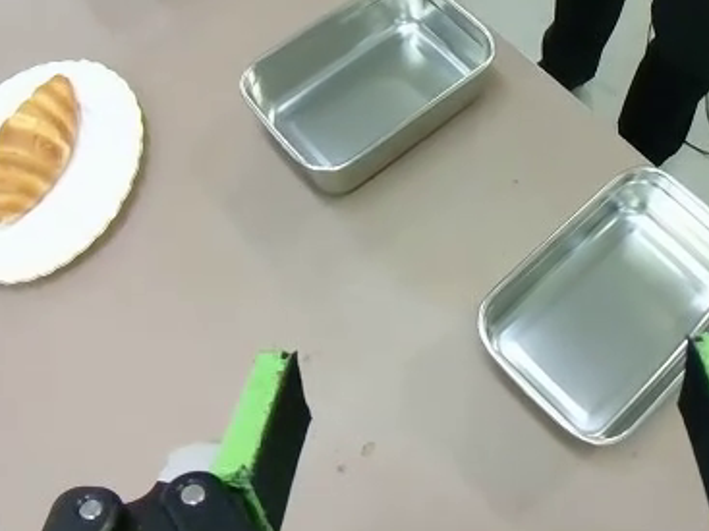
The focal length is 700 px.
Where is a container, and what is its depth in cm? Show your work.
Position in the image: (385, 68)
Edge pixels: (279, 144), (462, 10)
Apparent size = √((462 − 279)² + (144 − 10)²) = 227 px
True size ≈ 18.9 cm
Depth = focal length × true size / apparent size = 700 × 18.9 / 227 = 58.3 cm
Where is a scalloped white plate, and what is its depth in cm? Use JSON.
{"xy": [16, 251], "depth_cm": 49.8}
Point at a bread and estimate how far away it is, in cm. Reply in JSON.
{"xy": [33, 149], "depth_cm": 51.1}
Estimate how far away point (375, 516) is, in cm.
42.5
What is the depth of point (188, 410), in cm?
45.5
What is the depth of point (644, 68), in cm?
133.0
